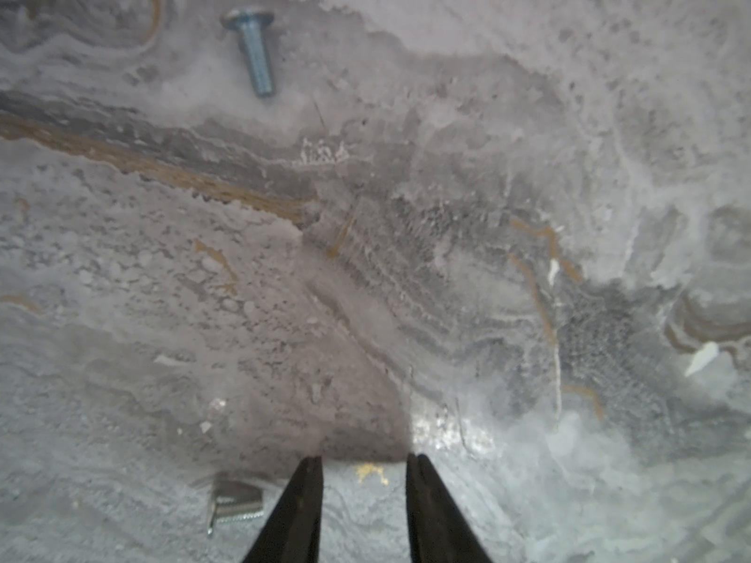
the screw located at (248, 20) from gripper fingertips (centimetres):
11.3
